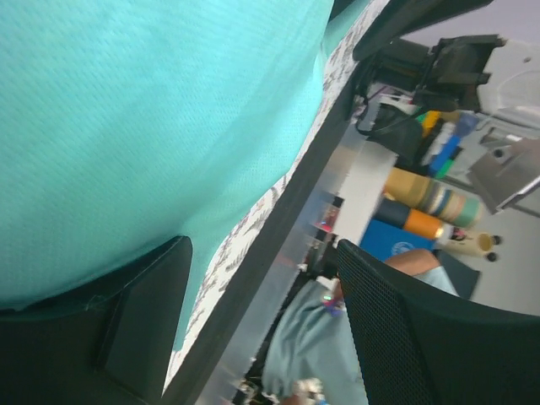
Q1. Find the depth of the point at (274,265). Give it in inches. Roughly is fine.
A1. Somewhere near 17in.

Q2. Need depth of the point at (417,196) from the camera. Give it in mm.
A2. About 2800mm from the camera.

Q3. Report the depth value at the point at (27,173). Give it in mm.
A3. Roughly 69mm from the viewpoint.

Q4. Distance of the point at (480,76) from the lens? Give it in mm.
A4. Close to 377mm.

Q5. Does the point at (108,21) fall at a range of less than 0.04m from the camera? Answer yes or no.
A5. No

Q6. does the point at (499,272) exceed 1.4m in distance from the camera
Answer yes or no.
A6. Yes

